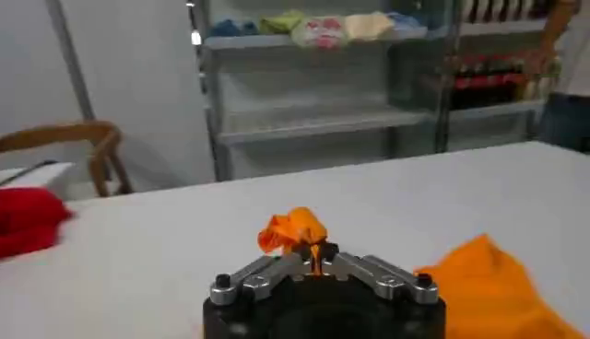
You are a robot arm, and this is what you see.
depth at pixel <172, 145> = 1.75 m.
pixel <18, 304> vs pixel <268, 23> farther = Pixel <268, 23>.
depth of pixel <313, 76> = 1.57 m.
